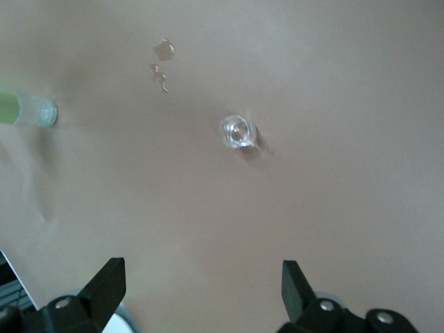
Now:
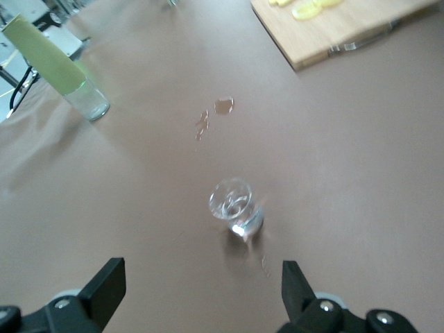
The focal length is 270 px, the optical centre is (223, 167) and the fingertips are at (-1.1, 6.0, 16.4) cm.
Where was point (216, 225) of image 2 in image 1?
[229, 148]
